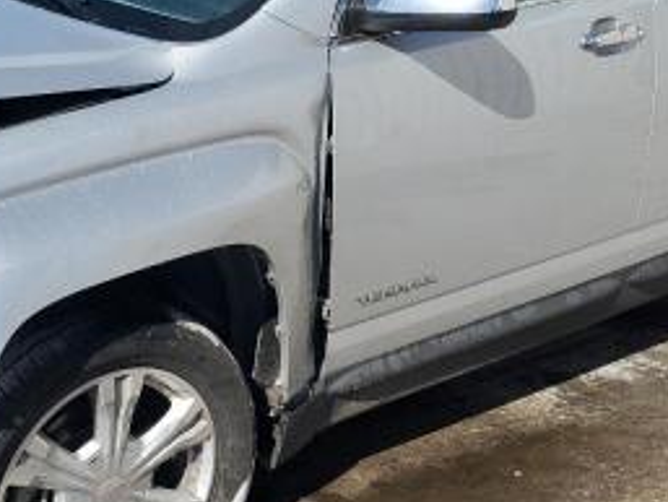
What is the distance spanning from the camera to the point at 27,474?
2.82m

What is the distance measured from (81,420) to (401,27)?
3.60 feet

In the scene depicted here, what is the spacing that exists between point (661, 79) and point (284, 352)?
1439mm

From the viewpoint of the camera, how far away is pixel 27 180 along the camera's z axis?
103 inches

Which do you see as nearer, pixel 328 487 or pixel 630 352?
pixel 328 487

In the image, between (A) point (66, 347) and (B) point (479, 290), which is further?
(B) point (479, 290)

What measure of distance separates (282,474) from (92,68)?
1.52 m

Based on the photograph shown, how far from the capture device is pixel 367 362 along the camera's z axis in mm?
3421

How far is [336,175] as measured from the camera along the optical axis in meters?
3.15

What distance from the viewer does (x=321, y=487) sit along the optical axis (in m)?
3.88

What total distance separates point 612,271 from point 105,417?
1.73 meters

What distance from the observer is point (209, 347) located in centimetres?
300

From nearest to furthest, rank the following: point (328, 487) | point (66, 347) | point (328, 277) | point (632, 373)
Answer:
point (66, 347) < point (328, 277) < point (328, 487) < point (632, 373)

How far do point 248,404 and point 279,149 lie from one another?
58 cm

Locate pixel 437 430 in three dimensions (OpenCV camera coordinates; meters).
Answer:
(0.31, 0.54, 4.28)

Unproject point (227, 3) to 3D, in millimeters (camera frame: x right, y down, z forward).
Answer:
(-242, -560, 3152)

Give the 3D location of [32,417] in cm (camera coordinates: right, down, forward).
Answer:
(-59, 33, 273)

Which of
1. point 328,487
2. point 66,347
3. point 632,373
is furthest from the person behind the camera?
point 632,373

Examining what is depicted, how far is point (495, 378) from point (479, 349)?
3.31ft

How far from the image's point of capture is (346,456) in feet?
13.4

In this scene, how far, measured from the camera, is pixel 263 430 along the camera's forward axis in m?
3.33

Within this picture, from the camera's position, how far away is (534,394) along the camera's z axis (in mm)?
4593
